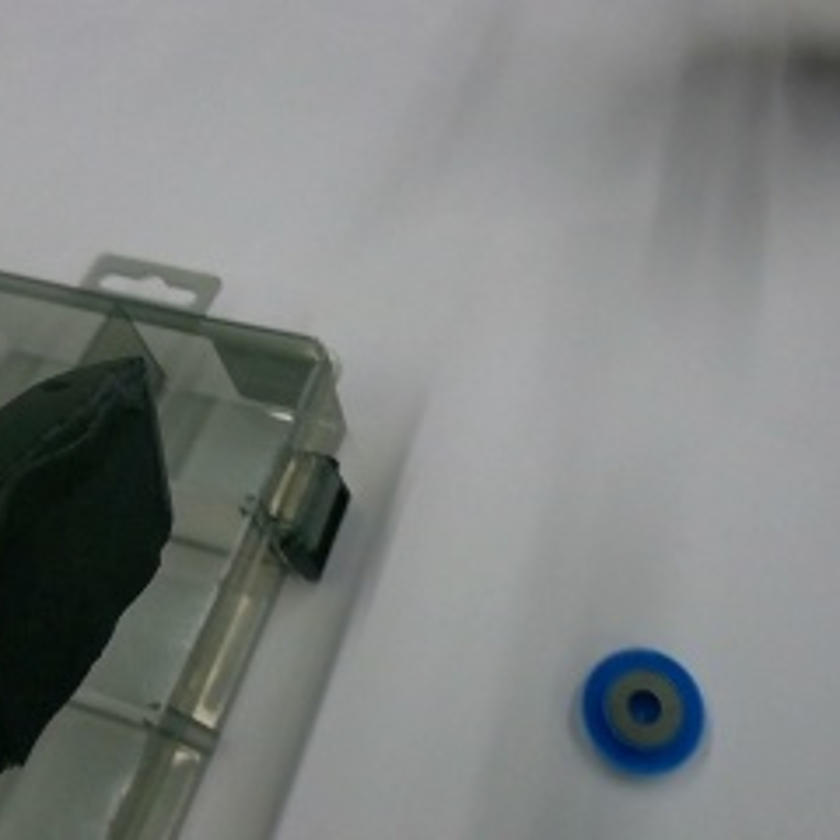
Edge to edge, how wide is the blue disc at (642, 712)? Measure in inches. 1.1in
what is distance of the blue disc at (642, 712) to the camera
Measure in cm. 18.3cm
